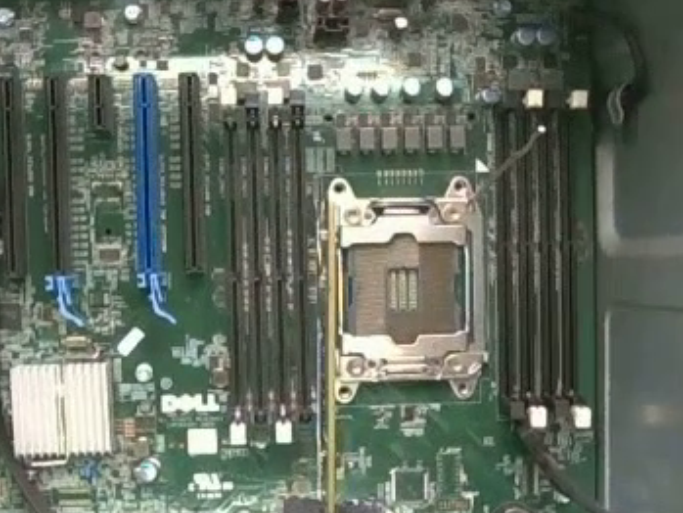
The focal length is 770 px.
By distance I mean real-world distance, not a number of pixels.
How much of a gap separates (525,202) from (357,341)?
102 mm

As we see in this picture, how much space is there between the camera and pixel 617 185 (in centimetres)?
36.1

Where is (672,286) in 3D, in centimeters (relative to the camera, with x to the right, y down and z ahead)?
(12.9, 1.2, 31.0)

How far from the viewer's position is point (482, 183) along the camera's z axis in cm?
36.6

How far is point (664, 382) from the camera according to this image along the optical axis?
0.315 metres

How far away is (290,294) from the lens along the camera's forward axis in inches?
14.00

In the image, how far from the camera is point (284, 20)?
358 mm

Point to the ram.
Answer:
[333, 474]

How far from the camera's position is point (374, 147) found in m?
0.356

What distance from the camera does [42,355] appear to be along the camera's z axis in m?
0.347

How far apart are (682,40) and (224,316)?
0.220m

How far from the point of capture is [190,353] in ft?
1.159

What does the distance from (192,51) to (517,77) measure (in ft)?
0.496

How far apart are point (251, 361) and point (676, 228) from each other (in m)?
0.187

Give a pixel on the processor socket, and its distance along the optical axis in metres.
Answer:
[406,290], 0.361 metres

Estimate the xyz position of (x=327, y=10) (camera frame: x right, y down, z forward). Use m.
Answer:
(-0.007, -0.113, 0.359)
